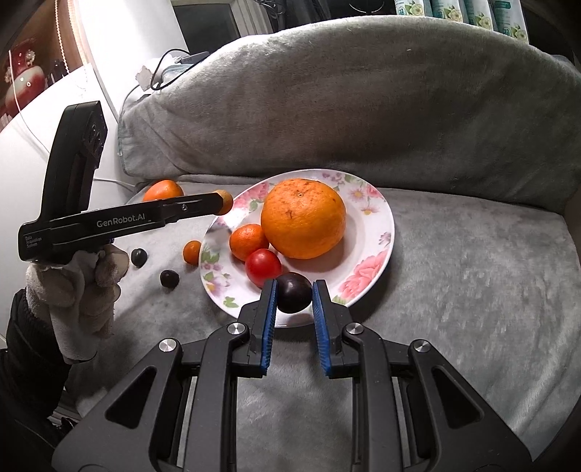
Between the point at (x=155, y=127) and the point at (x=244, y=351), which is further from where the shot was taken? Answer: The point at (x=155, y=127).
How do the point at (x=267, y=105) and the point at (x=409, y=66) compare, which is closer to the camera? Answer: The point at (x=409, y=66).
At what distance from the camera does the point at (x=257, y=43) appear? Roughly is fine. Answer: Approximately 177 mm.
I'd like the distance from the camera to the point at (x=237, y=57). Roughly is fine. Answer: Approximately 190 mm.
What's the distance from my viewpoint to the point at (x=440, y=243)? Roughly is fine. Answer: Approximately 172 mm.
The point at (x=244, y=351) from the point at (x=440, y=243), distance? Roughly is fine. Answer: Approximately 186 mm.
